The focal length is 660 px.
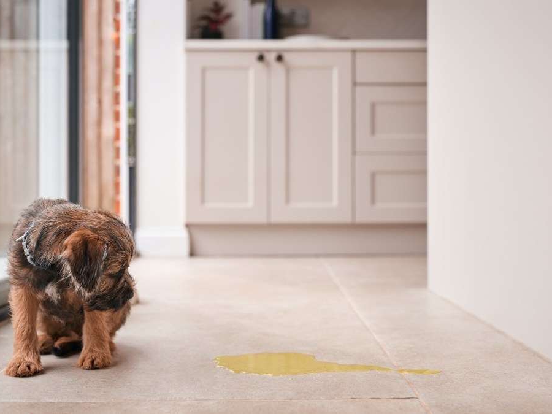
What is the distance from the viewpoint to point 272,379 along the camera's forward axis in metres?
1.32

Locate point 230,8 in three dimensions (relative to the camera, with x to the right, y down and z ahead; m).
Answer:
(-0.27, -1.19, 4.01)

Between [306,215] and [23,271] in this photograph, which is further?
[306,215]

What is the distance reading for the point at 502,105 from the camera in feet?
5.74

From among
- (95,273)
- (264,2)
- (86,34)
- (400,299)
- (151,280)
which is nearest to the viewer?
(95,273)

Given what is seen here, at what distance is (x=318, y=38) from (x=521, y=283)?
96.0 inches

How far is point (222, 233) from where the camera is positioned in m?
3.76

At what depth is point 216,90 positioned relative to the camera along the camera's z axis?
3629 millimetres

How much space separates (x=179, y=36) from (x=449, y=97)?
78.7 inches

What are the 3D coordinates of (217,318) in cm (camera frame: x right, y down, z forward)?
(-17, 33, 198)

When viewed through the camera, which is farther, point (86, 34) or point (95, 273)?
point (86, 34)

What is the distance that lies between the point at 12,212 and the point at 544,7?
179 centimetres

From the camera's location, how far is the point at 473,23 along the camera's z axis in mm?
2003

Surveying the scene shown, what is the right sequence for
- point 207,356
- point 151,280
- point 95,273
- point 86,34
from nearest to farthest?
point 95,273
point 207,356
point 151,280
point 86,34

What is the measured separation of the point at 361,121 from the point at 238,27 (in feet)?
3.26

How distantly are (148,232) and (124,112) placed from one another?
0.70m

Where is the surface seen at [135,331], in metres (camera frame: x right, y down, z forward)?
(-0.38, 0.34, 1.81)

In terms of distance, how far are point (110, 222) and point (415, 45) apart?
106 inches

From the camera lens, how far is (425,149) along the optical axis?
3.62 meters

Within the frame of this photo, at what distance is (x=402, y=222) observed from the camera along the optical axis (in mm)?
3666

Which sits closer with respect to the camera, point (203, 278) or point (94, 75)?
point (203, 278)

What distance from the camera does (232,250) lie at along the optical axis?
12.4 feet

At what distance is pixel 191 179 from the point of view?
11.9ft
